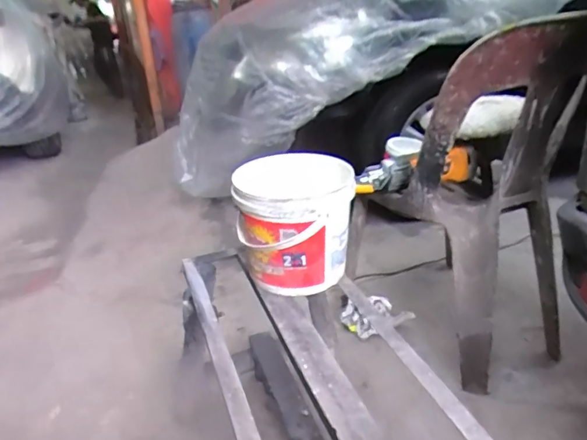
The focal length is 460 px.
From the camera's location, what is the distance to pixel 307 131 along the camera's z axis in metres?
1.53

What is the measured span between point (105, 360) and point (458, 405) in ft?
3.25

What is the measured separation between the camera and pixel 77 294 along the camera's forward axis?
5.214 ft

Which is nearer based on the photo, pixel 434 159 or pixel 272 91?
pixel 434 159

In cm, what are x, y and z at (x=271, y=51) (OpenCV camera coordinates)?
(-7.0, -54.3, 148.6)

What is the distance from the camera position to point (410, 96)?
150.8 cm

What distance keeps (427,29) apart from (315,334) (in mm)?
1123

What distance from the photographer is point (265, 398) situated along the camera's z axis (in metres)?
1.01

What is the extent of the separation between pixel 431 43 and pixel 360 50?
260 millimetres

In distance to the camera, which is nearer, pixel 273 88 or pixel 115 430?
pixel 115 430

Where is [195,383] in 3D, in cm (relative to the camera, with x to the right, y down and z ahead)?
(-21.6, 36.4, 102.4)

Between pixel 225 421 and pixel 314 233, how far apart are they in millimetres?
485

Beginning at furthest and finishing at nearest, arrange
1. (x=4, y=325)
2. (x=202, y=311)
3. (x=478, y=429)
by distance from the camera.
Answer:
(x=4, y=325) → (x=202, y=311) → (x=478, y=429)

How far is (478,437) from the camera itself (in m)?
0.51

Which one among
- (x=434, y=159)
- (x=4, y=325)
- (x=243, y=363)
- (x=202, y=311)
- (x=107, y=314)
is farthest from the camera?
(x=4, y=325)

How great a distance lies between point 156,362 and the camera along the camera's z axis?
1151mm

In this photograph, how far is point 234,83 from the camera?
161.9 cm

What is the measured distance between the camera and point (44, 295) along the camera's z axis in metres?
1.71

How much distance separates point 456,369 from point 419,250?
643 mm

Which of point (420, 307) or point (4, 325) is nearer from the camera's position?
point (420, 307)

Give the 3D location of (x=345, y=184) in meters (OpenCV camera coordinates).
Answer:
(0.080, -0.054, 0.707)

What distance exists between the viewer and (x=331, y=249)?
2.388ft

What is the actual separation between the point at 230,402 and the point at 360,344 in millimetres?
652
